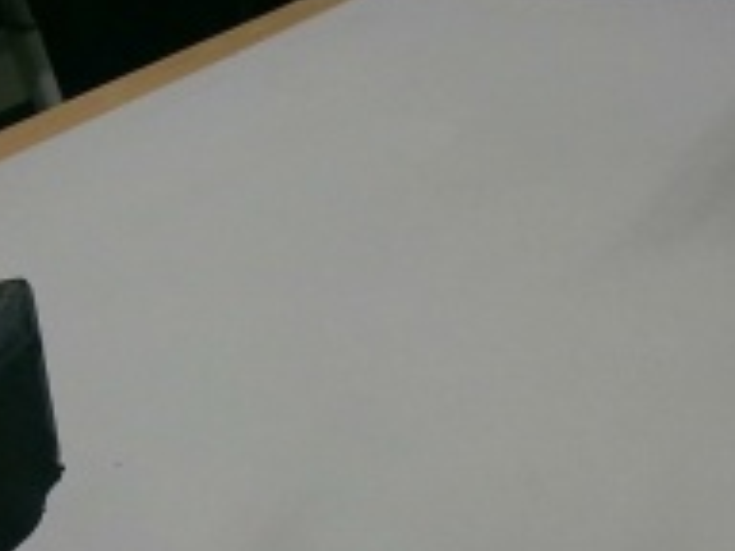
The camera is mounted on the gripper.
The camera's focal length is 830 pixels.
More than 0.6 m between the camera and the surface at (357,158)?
no
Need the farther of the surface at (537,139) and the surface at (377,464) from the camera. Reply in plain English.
From the camera's viewpoint, the farther of the surface at (537,139) and the surface at (377,464) is the surface at (537,139).
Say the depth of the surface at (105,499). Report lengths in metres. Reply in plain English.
The estimated depth of the surface at (105,499) from the camera is 0.234 m.
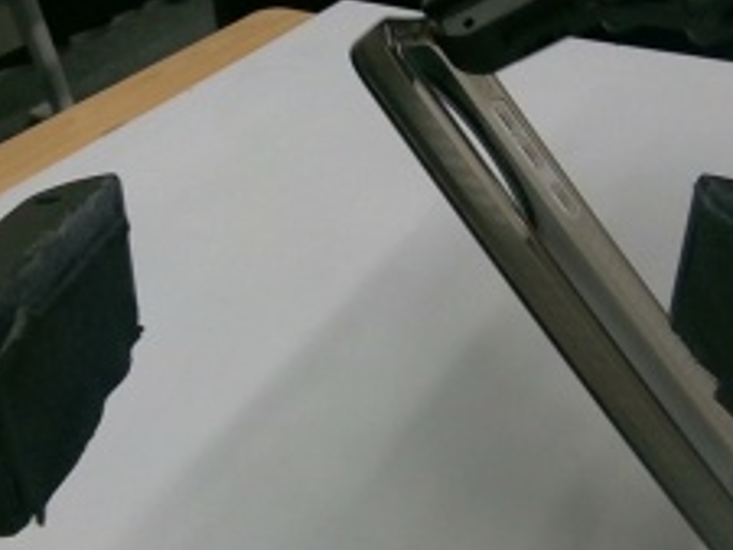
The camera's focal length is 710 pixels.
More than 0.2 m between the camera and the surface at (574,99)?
yes
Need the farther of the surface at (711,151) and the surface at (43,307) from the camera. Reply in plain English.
From the camera's viewpoint, the farther of the surface at (711,151) and the surface at (43,307) is the surface at (711,151).
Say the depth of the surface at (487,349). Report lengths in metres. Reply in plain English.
The estimated depth of the surface at (487,349) from the camera is 0.307 m.
